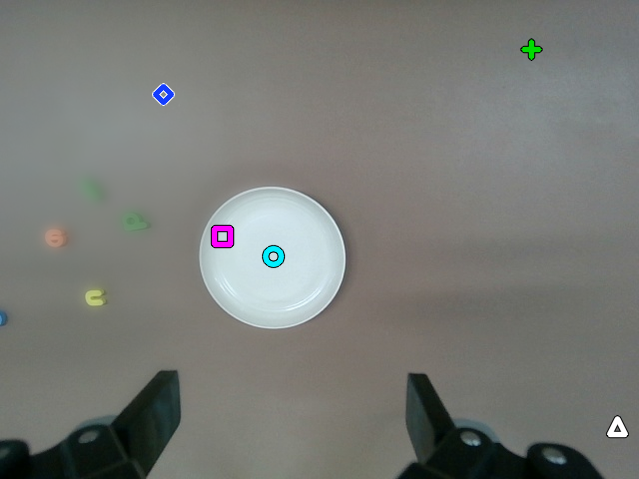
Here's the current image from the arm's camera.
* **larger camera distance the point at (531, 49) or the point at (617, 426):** The point at (617, 426).
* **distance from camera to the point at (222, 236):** 53.6 cm.
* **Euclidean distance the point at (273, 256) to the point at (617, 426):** 59.2 cm.
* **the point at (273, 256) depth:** 54.5 cm.
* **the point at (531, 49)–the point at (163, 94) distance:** 48.6 cm.
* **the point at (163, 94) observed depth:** 50.8 cm.
